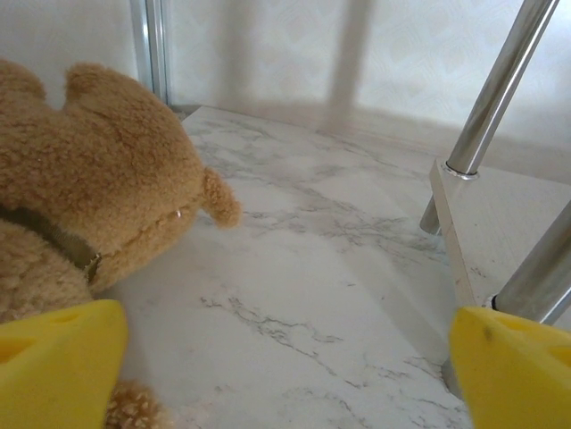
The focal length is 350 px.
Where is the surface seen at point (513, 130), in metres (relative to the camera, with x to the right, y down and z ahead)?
(0.290, -0.104, 0.438)

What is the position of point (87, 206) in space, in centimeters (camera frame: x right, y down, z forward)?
(-9.9, -0.3, 17.5)

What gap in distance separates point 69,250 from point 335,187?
26.7cm

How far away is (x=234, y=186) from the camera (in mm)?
355

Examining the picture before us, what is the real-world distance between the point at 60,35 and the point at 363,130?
365 millimetres

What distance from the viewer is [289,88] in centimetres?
47.3

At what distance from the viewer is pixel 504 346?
0.07 metres

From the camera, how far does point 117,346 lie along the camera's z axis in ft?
0.30

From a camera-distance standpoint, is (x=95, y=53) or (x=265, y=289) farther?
(x=95, y=53)

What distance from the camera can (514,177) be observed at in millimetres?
305

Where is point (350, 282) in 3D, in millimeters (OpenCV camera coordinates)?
(51, 54, 269)

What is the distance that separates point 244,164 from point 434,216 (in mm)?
205

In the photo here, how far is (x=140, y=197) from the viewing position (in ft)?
0.65

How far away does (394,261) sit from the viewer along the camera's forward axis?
295mm

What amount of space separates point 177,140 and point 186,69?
1.041ft

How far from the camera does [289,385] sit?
0.20 m

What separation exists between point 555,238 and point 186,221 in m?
0.20

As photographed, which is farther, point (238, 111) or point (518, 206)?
point (238, 111)

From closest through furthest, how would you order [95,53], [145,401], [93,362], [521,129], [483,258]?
[93,362]
[145,401]
[483,258]
[95,53]
[521,129]

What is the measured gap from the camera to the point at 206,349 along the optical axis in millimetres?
210

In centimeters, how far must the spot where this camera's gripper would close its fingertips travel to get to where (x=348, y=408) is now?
13.0

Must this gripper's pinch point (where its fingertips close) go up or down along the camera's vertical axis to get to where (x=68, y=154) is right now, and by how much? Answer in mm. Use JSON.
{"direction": "up", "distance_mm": 59}

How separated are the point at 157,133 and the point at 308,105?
30.6 centimetres

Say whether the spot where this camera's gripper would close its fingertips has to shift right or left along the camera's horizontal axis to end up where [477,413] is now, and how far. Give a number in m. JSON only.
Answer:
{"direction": "right", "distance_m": 0.044}

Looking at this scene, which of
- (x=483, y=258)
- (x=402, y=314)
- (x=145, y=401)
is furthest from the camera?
(x=402, y=314)

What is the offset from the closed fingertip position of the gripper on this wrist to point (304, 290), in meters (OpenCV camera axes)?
(0.014, 0.027, 0.161)

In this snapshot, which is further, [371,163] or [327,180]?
[371,163]
